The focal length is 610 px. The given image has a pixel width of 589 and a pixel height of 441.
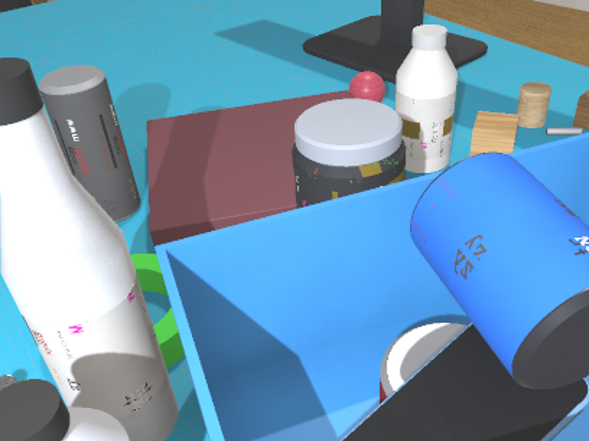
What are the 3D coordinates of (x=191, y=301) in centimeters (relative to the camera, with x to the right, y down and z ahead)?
(-6.1, 4.8, 35.6)

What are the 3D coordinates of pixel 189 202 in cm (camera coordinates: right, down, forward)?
(-9.1, -1.5, 53.3)

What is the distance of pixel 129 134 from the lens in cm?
71.3

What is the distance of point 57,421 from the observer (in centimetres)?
22.8

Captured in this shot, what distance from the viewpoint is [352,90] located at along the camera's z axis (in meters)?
0.701

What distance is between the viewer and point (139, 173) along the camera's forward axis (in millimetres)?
639

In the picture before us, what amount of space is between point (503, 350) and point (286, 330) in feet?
0.523

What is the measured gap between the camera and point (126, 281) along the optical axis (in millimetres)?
307

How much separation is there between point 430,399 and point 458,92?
0.505 meters

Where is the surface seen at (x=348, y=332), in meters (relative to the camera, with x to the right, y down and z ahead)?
(0.038, 0.078, 0.418)

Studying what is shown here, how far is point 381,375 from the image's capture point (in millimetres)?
354

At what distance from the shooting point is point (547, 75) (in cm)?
76.2

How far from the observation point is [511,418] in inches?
11.75

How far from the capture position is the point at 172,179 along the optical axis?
567 mm

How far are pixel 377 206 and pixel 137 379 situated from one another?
0.559ft
